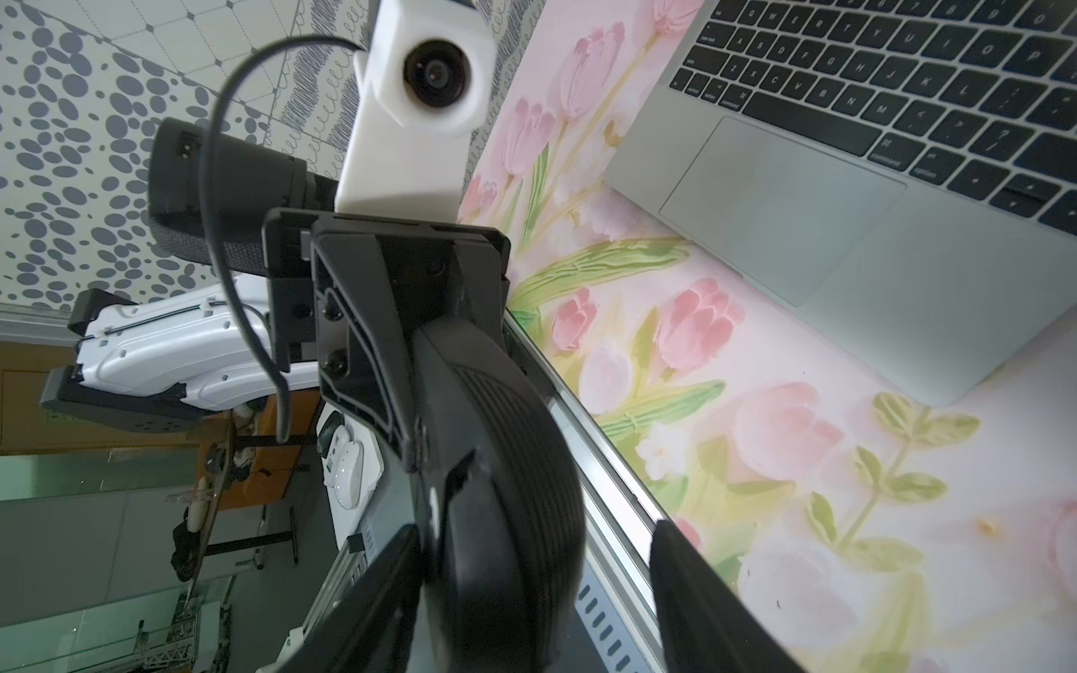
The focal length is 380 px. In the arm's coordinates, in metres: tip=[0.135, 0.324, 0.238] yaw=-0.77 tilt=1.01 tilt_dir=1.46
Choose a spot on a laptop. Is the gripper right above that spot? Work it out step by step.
Laptop: at (850, 141)
Going straight down, the gripper lands at: (535, 543)
Error right in the picture ≈ 0.075 m
Error up in the picture ≈ 0.198 m
Picture right, in the arm's axes = (cos(yaw), sin(yaw)) = (cos(-0.77), sin(-0.77)) = (0.718, -0.696)
Picture up, in the arm's axes = (-sin(yaw), cos(yaw)) = (0.696, 0.718)
Move = error right * picture right + error up * picture up = 0.075 * (0.718, -0.696) + 0.198 * (0.696, 0.718) = (0.192, 0.090) m
New position = tip + move = (0.135, 0.324) + (0.192, 0.090) = (0.327, 0.414) m
Distance to move = sqrt(0.192^2 + 0.090^2) = 0.212 m
Lined up (within 0.02 m)? 0.212 >= 0.02, so no
